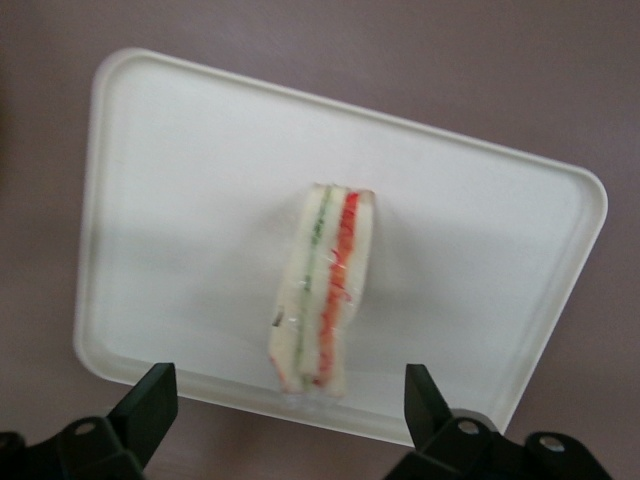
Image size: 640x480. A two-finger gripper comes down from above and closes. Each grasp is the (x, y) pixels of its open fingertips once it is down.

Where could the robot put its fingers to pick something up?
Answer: [[267, 284], [369, 299]]

